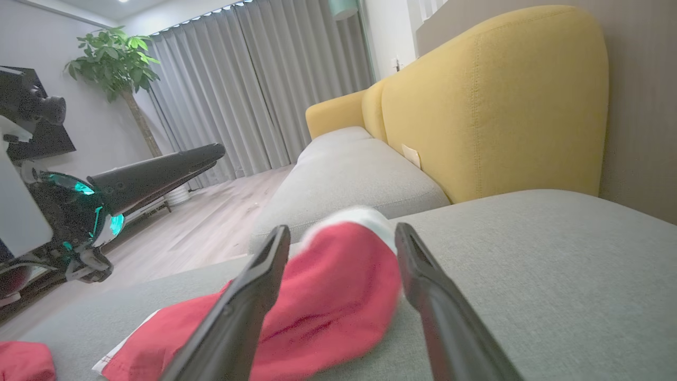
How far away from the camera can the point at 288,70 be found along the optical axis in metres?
3.440

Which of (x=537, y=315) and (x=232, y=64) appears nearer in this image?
(x=537, y=315)

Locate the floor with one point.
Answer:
[211,223]

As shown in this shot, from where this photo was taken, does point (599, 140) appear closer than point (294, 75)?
Yes

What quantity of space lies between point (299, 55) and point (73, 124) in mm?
2553

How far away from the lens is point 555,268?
26.2 cm

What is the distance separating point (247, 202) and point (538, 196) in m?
2.328

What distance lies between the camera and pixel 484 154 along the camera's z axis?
55.0 centimetres

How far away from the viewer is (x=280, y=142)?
12.371ft

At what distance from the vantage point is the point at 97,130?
2.615 meters

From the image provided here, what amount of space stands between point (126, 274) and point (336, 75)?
3.190 meters

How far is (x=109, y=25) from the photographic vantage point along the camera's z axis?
2.936 metres

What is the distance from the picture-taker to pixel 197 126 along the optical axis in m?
3.634

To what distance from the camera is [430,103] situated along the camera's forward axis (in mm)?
706

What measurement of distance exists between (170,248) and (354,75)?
9.905 feet

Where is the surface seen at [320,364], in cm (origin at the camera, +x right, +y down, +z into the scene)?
(-1.5, 12.4, 20.9)

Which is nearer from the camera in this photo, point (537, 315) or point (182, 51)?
point (537, 315)

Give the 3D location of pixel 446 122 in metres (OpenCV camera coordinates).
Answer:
(0.258, -0.214, 0.622)
